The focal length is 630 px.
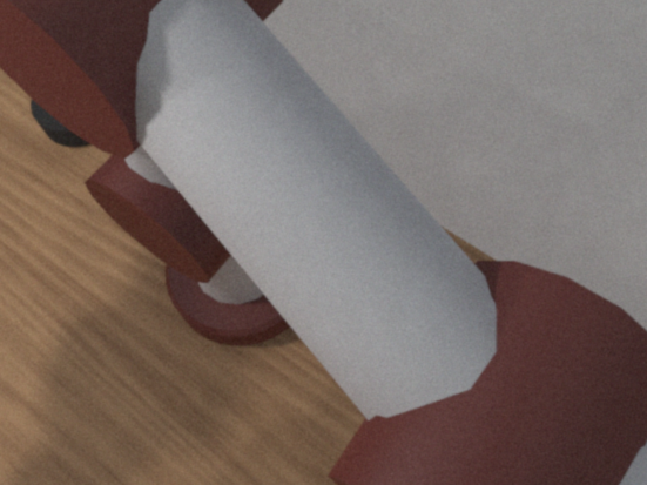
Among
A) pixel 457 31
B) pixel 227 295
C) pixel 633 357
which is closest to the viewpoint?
pixel 633 357

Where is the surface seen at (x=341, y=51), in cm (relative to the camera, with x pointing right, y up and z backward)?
(4.6, 49.8, -163.8)

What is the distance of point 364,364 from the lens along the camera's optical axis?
22.8 cm

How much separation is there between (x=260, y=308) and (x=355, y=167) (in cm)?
29.9

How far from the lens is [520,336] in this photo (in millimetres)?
221

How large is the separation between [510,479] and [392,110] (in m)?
1.411

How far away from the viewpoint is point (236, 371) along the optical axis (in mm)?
530

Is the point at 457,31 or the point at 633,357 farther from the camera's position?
the point at 457,31

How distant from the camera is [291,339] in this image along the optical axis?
0.540 m

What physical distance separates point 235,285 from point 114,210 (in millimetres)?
121

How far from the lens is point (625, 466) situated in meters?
0.218

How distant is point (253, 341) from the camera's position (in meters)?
0.528

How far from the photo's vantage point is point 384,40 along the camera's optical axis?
164.8 cm

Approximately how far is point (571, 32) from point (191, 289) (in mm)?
1466

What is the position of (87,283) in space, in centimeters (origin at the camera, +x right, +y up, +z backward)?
(-21.1, -3.7, -57.1)

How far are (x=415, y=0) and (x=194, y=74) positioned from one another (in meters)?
1.615

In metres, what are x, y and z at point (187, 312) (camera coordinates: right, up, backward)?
(-0.111, -0.057, -0.518)

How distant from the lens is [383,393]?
0.747 feet

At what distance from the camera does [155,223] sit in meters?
0.352

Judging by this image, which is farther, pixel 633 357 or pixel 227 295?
pixel 227 295

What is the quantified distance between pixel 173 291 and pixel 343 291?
0.329 metres

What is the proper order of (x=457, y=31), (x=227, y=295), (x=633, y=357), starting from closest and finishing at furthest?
(x=633, y=357) < (x=227, y=295) < (x=457, y=31)
